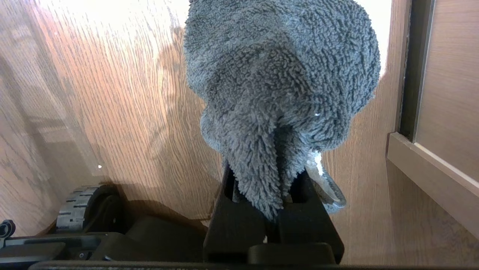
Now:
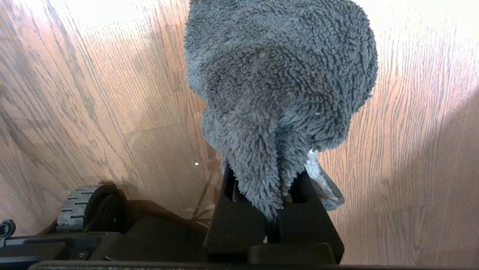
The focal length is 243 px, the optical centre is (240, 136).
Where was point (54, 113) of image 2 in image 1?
out of view
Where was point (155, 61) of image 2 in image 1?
[42, 66]
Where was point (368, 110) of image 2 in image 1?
hidden
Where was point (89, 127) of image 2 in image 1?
out of view
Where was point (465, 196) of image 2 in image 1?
[370, 210]
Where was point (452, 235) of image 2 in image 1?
[363, 248]
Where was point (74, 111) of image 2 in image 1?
out of view
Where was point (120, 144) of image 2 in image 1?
[19, 145]
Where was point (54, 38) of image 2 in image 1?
out of view
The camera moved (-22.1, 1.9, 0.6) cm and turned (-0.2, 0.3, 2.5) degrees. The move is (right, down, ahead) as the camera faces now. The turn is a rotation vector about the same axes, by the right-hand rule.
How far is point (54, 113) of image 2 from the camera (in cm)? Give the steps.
Same point in image 1: out of view, so can't triangulate
Depth ≈ 47.8 cm
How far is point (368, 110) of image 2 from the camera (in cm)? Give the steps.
Same point in image 1: hidden, so can't triangulate
Depth ≈ 48.7 cm
